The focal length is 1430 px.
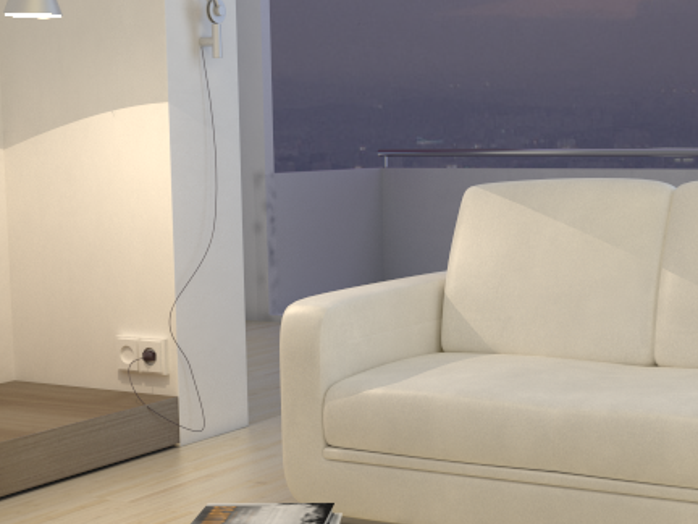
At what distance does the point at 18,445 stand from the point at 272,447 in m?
0.85

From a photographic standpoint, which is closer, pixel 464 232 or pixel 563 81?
pixel 464 232

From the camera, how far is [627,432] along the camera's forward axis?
315cm

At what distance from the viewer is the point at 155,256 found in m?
4.62

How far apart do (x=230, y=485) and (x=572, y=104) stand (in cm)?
760

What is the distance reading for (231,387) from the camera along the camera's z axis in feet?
15.9

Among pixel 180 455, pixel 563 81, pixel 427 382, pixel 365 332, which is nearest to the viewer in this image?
pixel 427 382

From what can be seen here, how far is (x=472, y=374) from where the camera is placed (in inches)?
141

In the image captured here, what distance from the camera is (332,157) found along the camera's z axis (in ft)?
36.1

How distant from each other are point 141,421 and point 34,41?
1311 mm

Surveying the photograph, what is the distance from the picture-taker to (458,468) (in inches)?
134

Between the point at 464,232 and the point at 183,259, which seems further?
the point at 183,259

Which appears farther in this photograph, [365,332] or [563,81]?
[563,81]

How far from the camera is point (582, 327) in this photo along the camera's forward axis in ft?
12.4

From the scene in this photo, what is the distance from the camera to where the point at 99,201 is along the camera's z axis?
4.73 metres

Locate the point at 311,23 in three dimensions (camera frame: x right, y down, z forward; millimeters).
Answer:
(-276, -1787, 10890)

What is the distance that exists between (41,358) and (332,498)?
1.66 metres

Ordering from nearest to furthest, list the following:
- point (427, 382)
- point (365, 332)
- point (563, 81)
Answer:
point (427, 382), point (365, 332), point (563, 81)

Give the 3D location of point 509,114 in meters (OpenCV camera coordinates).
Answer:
(1.25, -1.15, 11.11)

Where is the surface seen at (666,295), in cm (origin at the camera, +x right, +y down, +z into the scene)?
(83, 9, 369)

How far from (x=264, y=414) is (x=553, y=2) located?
675 centimetres

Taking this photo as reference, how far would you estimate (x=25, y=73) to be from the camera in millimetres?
4861

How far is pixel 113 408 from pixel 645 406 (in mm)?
1888
